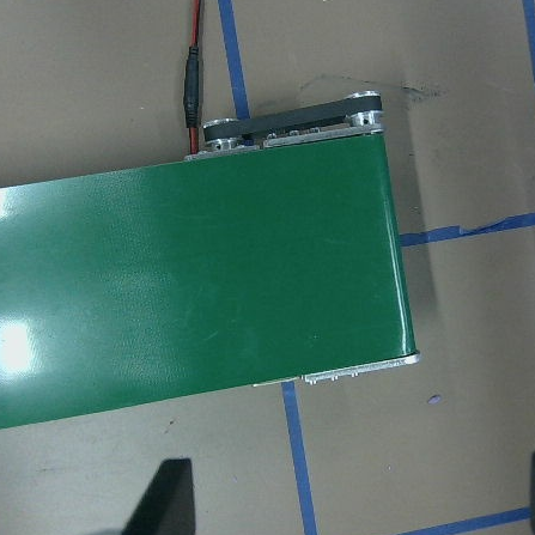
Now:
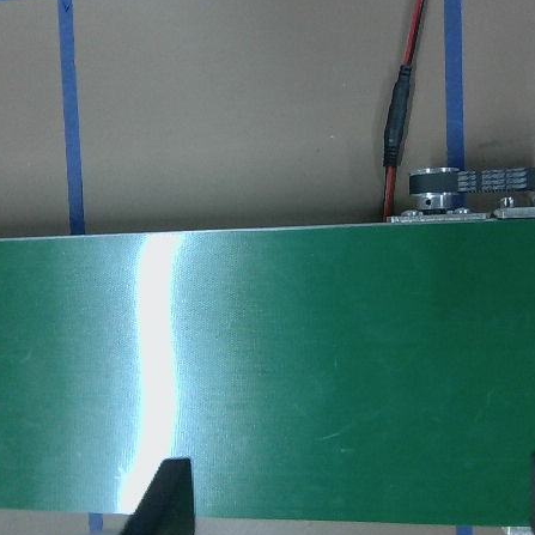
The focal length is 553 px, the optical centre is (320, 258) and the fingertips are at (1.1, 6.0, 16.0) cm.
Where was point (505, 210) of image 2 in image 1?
[269, 141]
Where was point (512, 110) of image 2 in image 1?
[280, 76]
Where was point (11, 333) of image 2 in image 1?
out of view
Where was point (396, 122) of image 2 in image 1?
[192, 91]
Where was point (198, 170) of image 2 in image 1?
[29, 144]
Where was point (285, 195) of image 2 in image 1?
[108, 158]
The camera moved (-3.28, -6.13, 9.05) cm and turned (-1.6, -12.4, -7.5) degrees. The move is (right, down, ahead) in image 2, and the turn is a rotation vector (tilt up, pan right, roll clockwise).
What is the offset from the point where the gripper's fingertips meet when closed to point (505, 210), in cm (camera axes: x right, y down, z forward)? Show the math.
Same point in image 1: (269, 141)
Lens distortion: small
With the camera's turn undone = (269, 141) rotated by (1.6, 12.4, 7.5) degrees = (406, 126)
Parallax in x = 406 - 505 = -99 px
Pixels from centre = 406 - 320 = 86 px
Depth = (focal length * move right - pixels from centre * move ahead) / parallax = (553 * (-3.28) - 86 * 9.05) / (-99) = (-1813.84 - 778.3) / (-99) = -2592.14 / (-99) = 26.2 cm
Right of the camera = (x - centre x) * depth / focal length = (505 - 320) * 26.2 / 553 = 8.8 cm
Down from the camera = (y - centre y) * depth / focal length = (210 - 258) * 26.2 / 553 = -2.3 cm
From the fingertips = (right, down, depth) - fingertips = (8.8, -2.3, 26.2) - (1.1, 6.0, 16.0) = (7.7, -8.3, 10.2) cm
If I closed now, would that point be between the fingertips? no
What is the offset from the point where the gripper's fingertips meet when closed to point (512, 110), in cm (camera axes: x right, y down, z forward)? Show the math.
Same point in image 1: (280, 76)
Lens distortion: small
With the camera's turn undone = (280, 76) rotated by (1.6, 12.4, 7.5) degrees = (426, 60)
Parallax in x = 426 - 512 = -86 px
Pixels from centre = 426 - 320 = 106 px
Depth = (focal length * move right - pixels from centre * move ahead) / parallax = (553 * (-3.28) - 106 * 9.05) / (-86) = (-1813.84 - 959.3) / (-86) = -2773.14 / (-86) = 32.2 cm
Right of the camera = (x - centre x) * depth / focal length = (512 - 320) * 32.2 / 553 = 11.2 cm
Down from the camera = (y - centre y) * depth / focal length = (110 - 258) * 32.2 / 553 = -8.6 cm
From the fingertips = (right, down, depth) - fingertips = (11.2, -8.6, 32.2) - (1.1, 6.0, 16.0) = (10.1, -14.6, 16.2) cm
If I closed now, would that point be between the fingertips? no
